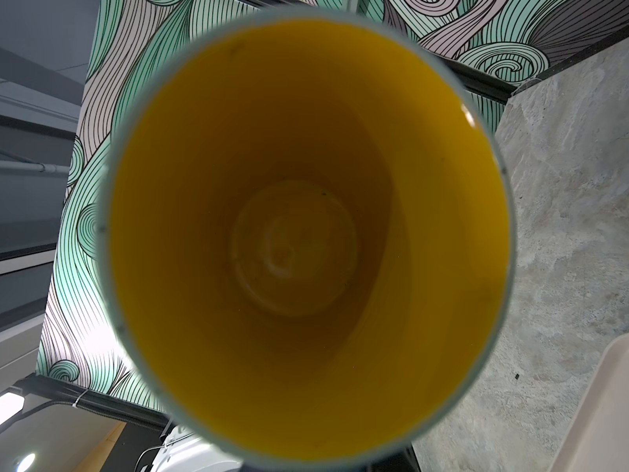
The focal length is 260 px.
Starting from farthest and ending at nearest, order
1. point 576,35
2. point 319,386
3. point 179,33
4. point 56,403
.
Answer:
point 56,403 → point 179,33 → point 576,35 → point 319,386

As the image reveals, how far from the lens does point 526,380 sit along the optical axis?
33.9 cm

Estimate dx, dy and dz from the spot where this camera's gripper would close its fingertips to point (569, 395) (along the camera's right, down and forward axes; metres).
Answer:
(0.278, 0.115, 0.188)

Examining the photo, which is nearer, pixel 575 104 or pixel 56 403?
pixel 575 104

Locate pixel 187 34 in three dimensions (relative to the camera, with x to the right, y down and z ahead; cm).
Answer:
(-29.1, -43.3, 61.6)

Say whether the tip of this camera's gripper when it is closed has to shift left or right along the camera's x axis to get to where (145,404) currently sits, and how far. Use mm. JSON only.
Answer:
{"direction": "left", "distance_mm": 470}

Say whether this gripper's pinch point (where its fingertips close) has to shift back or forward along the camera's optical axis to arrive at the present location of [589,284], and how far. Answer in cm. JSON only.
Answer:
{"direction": "forward", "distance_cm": 20.0}

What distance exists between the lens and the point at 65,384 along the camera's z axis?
2.495 ft

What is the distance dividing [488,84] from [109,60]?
0.87 metres

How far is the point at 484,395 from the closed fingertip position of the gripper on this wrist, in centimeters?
43.2

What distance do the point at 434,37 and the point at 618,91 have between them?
1.057 feet

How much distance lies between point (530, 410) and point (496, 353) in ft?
0.28

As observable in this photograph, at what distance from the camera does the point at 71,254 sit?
708 millimetres

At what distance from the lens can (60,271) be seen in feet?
2.35

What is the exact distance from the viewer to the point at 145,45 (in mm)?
624

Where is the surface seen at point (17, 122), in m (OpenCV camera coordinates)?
(-2.275, -0.817, 2.128)

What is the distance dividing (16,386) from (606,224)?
1.25 metres

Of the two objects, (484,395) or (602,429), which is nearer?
(602,429)

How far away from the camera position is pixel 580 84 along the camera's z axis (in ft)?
1.27

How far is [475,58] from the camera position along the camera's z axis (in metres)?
0.54

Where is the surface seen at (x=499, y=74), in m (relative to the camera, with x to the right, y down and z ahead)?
(0.402, -0.330, 0.558)

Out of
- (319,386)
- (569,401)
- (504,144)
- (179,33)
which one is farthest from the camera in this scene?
(179,33)

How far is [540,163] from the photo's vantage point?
0.42 m

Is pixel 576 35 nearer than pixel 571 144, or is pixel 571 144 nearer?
pixel 571 144

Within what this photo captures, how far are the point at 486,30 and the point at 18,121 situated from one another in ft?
10.09

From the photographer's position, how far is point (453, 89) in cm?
5.7

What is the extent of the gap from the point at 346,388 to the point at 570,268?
0.40 meters
